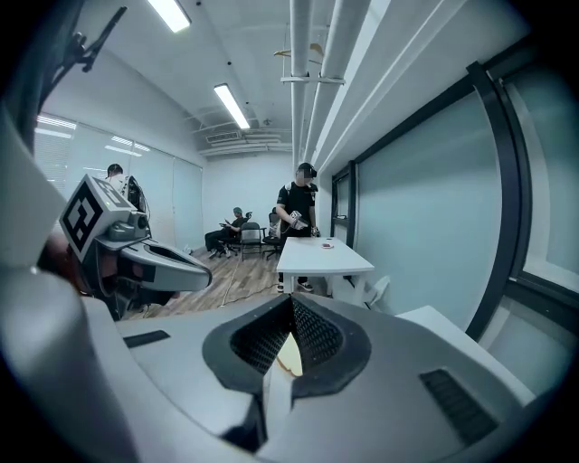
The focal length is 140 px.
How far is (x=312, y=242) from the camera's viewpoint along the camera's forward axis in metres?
1.415

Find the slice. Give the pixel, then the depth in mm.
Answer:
[289, 353], 276 mm

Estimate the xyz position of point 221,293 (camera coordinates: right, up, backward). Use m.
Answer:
(-0.948, -0.885, -1.646)

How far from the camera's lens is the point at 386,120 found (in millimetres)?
724

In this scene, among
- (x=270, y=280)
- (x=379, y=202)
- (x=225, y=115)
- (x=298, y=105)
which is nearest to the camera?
(x=298, y=105)

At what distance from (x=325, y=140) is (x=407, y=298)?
6.326ft

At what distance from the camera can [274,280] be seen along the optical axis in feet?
6.752

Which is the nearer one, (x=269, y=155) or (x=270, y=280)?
(x=270, y=280)

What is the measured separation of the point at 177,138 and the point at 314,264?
392.9cm

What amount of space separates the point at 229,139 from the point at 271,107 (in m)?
1.414

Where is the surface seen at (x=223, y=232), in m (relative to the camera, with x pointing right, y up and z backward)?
(-1.668, -0.107, -3.165)

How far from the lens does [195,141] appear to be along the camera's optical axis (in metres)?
2.931

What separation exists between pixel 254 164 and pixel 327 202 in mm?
2452

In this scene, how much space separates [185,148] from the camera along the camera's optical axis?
103.42 inches

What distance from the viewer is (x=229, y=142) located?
307.8cm

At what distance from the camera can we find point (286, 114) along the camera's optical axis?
2.478 m

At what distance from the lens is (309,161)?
7.618 ft

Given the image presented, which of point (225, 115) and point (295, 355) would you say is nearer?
point (295, 355)
